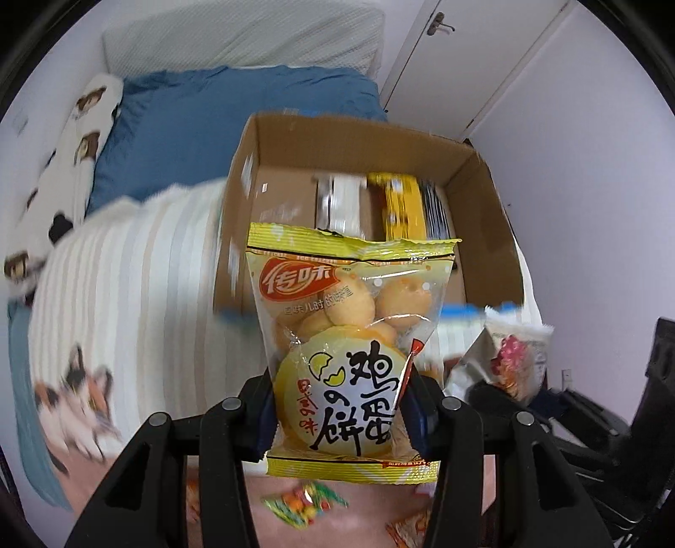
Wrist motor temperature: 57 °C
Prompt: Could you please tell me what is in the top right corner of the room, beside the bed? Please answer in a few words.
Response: A white door

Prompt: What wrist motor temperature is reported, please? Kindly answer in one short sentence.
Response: The wrist motor temperature is 57 °C.

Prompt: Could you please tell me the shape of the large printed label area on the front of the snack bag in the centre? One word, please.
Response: Round

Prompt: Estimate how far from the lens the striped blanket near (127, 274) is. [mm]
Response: roughly 251 millimetres

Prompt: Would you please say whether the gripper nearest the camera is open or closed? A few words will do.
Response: Closed around an item

